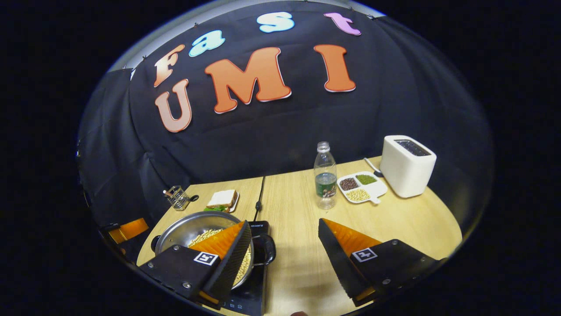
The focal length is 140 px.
Let me know the depth of the surface at (x=315, y=141). I need it in centimeters. Reply in plain English.
Roughly 65.3 centimeters from the viewpoint.
Where along the depth axis is the surface at (x=289, y=143), counting from the camera? I need it in centimeters. Reply in plain English.
65.9 centimeters.
For the surface at (x=335, y=213) and the surface at (x=366, y=163), whose distance to the camera is larger? Reply in plain English.
The surface at (x=366, y=163) is more distant.
